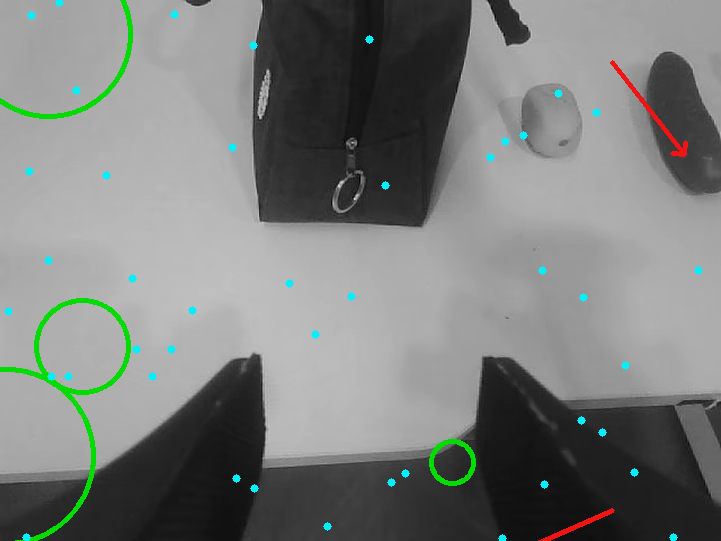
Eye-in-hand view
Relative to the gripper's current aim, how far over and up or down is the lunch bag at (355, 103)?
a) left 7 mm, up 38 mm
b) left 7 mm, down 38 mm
a)
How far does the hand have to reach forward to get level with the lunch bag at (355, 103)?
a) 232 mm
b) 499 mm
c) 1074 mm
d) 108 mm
a)
